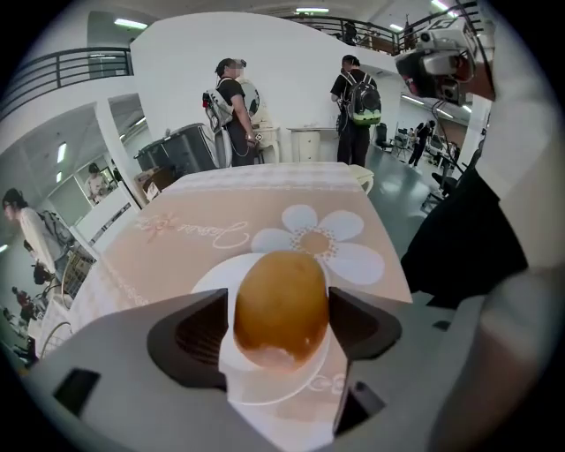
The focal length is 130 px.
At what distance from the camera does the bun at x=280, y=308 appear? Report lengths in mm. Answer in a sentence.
That's 66 mm.
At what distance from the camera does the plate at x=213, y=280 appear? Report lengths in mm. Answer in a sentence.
That's 146 mm.
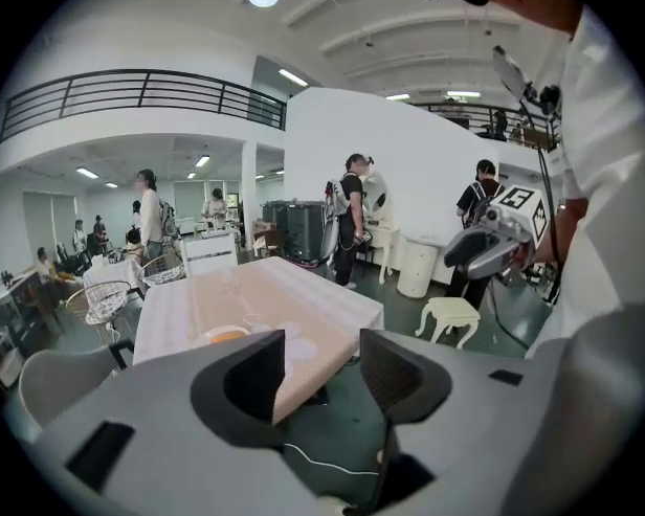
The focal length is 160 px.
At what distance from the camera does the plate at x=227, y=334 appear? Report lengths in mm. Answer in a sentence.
That's 293 mm.
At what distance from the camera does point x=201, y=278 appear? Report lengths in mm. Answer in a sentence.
That's 624 mm.
